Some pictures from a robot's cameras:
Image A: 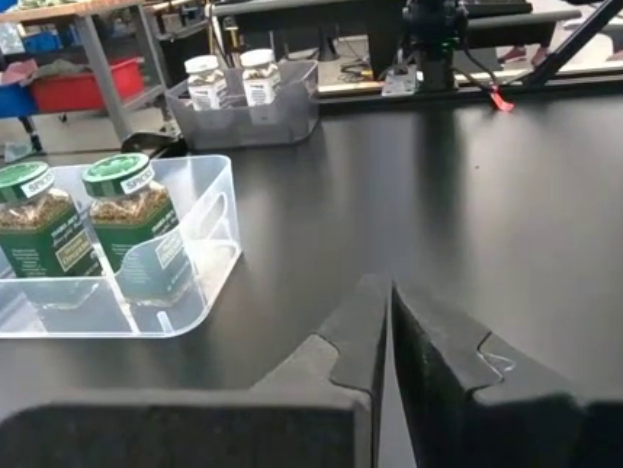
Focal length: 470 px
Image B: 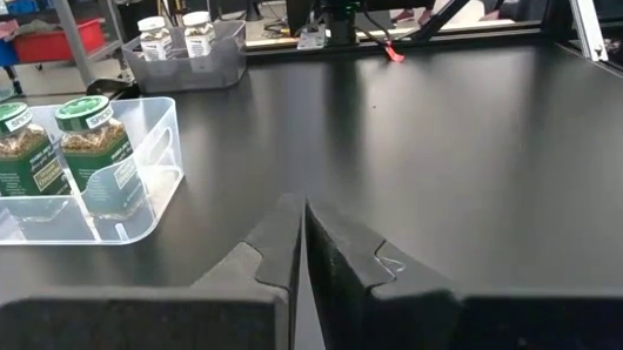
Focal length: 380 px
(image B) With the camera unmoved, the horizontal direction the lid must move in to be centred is right.
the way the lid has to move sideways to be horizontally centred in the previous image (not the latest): right.
